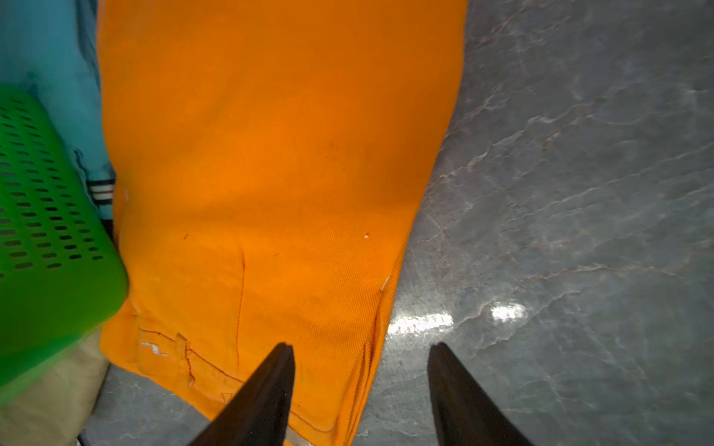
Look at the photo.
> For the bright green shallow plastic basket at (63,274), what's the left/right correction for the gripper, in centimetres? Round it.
20 centimetres to the left
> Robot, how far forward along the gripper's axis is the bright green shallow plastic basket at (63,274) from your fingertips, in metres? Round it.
0.07 metres
